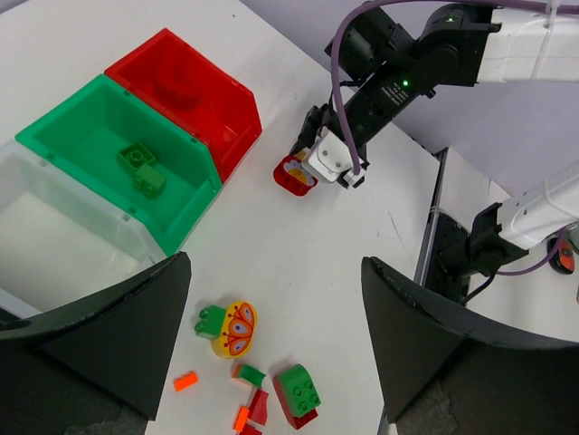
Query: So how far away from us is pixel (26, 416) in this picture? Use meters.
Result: About 0.063 m.
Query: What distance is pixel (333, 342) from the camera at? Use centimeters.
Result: About 48.4 cm.
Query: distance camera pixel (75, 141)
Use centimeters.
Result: About 41.5 cm.
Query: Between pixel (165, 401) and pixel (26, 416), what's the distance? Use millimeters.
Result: About 351 mm.
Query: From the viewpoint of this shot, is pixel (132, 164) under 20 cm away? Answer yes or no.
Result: No.
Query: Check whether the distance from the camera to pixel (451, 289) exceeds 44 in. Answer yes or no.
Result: No.
